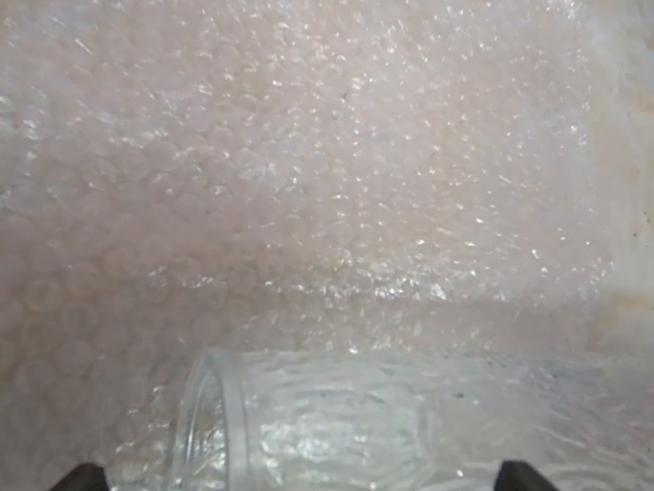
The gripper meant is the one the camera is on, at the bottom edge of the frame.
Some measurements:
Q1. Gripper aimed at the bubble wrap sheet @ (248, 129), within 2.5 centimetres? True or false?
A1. False.

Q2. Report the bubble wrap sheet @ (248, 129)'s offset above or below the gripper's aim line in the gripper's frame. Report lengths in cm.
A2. 4.9 up

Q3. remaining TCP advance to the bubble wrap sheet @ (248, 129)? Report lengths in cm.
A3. 10.4

